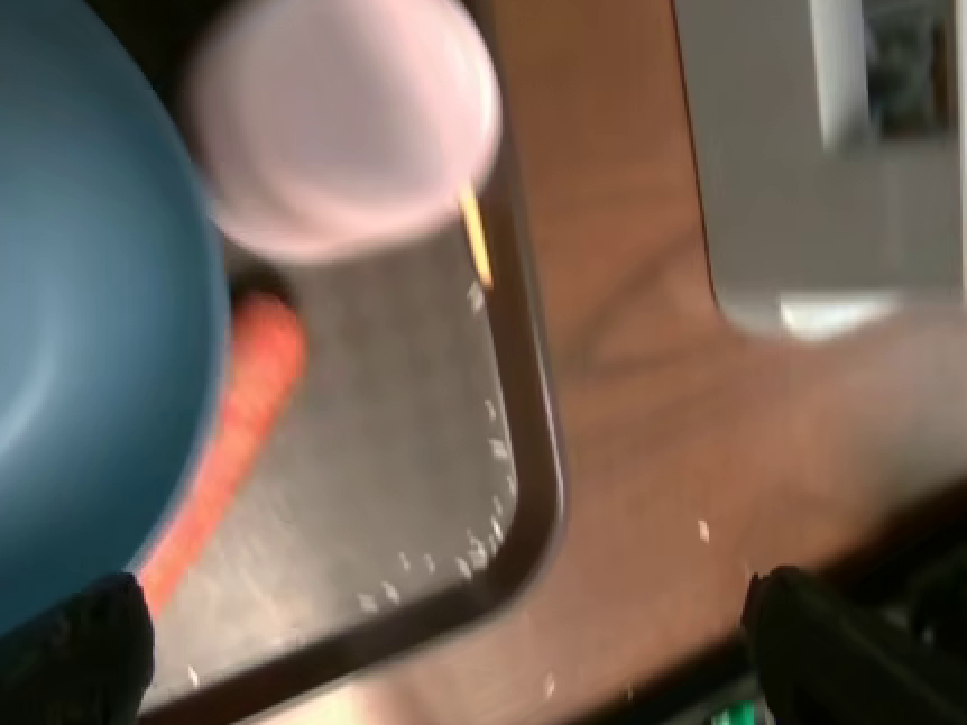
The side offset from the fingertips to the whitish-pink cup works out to 19 millimetres to the left.
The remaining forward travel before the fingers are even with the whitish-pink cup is 84 millimetres.
